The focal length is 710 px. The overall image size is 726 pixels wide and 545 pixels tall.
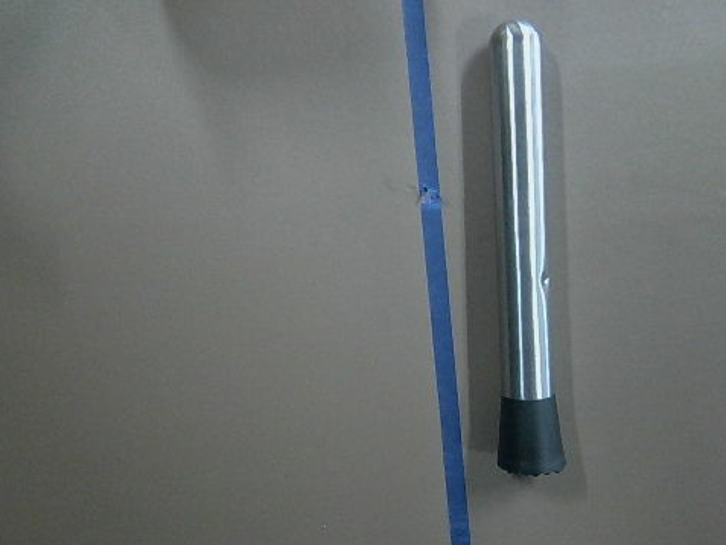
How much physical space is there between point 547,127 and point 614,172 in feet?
0.130

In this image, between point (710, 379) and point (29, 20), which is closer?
point (29, 20)

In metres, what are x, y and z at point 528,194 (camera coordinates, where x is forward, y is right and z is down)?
(0.327, 0.077, -0.036)

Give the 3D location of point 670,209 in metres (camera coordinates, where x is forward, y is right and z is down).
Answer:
(0.344, 0.149, -0.031)

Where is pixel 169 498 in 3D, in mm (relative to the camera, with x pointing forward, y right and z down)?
(349, -96, 112)

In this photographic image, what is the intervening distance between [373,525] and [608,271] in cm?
17.1

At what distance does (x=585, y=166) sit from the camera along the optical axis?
1.119 ft

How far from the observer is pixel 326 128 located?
1.106ft

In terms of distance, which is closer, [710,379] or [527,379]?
[527,379]

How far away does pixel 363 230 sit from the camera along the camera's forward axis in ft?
1.120

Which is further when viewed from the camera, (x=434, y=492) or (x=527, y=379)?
(x=434, y=492)

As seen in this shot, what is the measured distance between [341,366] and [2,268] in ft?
0.553

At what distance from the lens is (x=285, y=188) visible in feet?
1.112

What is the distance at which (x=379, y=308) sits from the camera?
0.344 m

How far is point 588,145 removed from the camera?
340 mm

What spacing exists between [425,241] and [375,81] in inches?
3.12

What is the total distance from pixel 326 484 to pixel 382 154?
0.165m

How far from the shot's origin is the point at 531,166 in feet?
1.072

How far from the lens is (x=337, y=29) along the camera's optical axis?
0.334 meters

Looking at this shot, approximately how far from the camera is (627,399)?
13.81 inches

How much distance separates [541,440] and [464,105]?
0.161 metres
